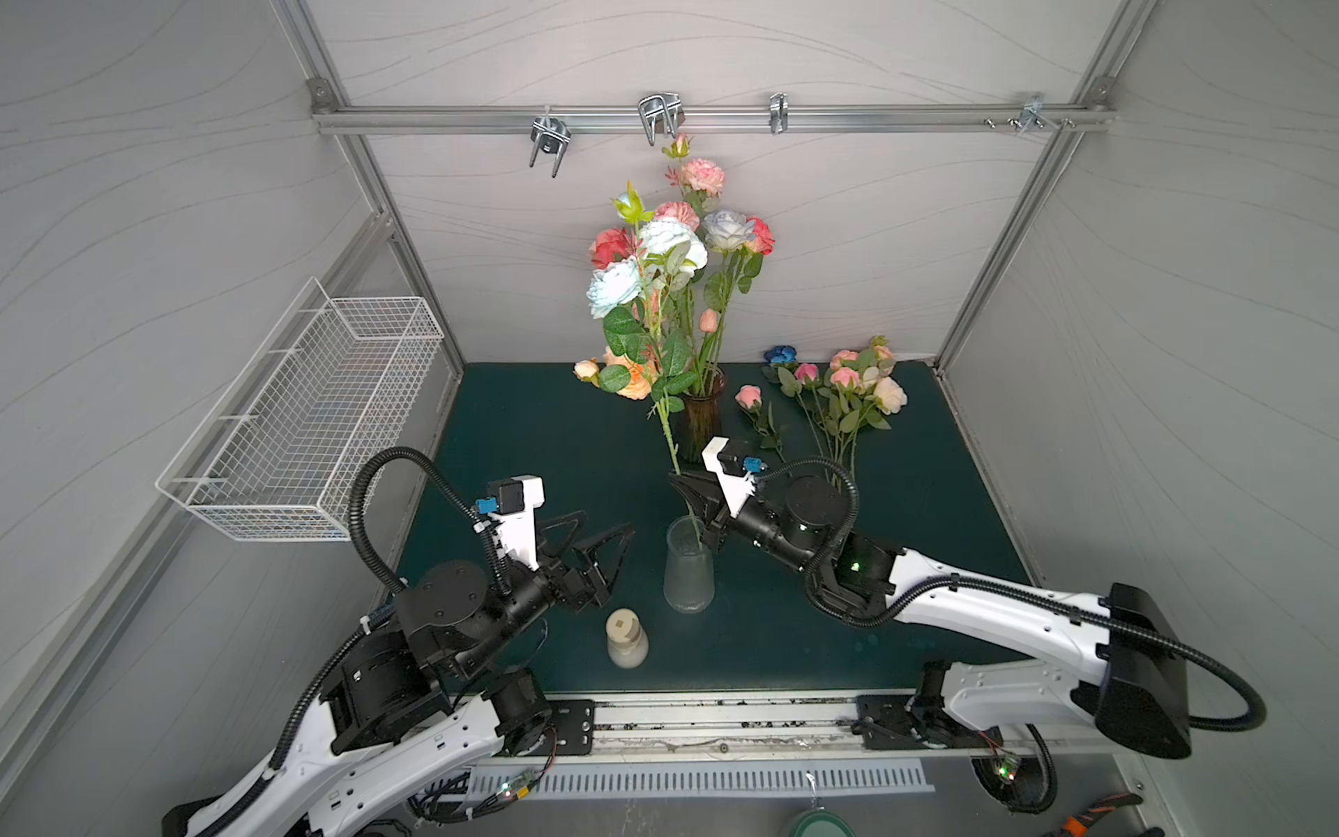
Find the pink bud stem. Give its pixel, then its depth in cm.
(707, 319), 90.2 cm
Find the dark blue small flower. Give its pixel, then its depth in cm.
(780, 353), 120.2 cm
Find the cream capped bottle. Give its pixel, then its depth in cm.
(628, 642), 73.6 cm
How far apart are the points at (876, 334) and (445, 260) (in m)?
0.980
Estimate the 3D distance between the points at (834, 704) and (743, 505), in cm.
42.0
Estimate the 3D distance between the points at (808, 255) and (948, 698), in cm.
79.2
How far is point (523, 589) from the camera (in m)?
0.507
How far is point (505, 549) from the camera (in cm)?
50.7
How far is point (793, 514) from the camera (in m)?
0.519
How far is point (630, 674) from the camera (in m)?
0.795
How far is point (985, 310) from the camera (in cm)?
113.3
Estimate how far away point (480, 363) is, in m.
1.256
